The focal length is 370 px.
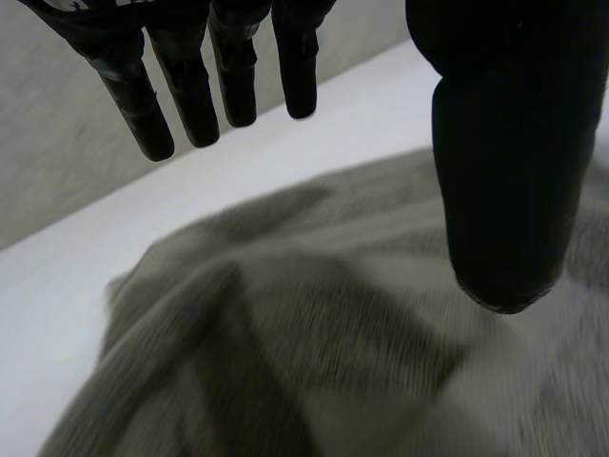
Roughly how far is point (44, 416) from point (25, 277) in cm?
26.4

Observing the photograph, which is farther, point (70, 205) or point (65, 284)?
point (70, 205)

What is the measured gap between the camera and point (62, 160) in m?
0.551

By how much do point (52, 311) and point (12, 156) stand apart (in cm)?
30.5

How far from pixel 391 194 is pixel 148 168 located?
468 mm

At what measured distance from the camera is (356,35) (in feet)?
2.320

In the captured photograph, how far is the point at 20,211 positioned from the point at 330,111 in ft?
1.575

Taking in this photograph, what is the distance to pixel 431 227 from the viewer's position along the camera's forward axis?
0.220m

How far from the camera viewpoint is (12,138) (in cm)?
51.5

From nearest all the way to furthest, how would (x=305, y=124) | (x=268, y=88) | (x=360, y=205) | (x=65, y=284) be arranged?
(x=360, y=205) < (x=65, y=284) < (x=305, y=124) < (x=268, y=88)

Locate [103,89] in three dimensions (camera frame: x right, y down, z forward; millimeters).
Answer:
(-297, -210, 544)

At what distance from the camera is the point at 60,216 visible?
1.888ft

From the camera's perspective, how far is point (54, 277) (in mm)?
409

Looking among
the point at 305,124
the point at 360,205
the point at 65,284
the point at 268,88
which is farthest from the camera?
the point at 268,88

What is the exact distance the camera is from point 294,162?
1.376 ft

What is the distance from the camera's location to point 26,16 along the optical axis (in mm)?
478

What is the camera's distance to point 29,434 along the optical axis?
233mm

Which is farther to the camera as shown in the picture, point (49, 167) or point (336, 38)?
point (336, 38)

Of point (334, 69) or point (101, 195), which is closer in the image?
point (101, 195)

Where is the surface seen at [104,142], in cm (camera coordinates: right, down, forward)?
(-30.9, -13.7, 56.9)

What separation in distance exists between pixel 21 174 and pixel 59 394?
0.419 metres

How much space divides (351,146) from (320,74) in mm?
365

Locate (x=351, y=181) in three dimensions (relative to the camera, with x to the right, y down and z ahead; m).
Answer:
(0.039, -0.042, 0.314)
